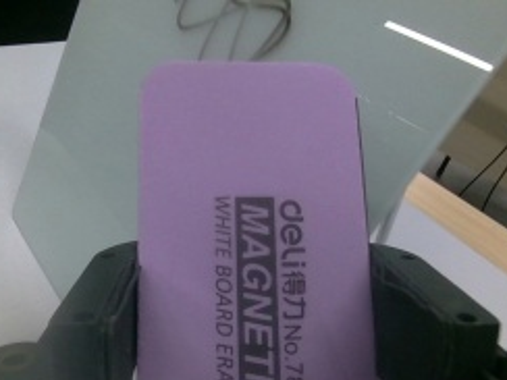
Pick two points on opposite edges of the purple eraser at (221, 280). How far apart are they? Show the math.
Actual size ≈ 4.6 cm
Edge pixels: (140, 280), (368, 280)
Size in the image = 368 - 140 = 228 px
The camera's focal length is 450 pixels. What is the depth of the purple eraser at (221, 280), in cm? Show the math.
Depth = focal length × actual size / size in the image = 450 × 4.6 / 228 = 9.1 cm
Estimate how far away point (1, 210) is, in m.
0.319
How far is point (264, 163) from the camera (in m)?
0.094
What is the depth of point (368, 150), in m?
0.143
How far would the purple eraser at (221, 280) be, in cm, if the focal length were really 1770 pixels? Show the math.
Depth = focal length × actual size / size in the image = 1770 × 4.6 / 228 = 35.7 cm
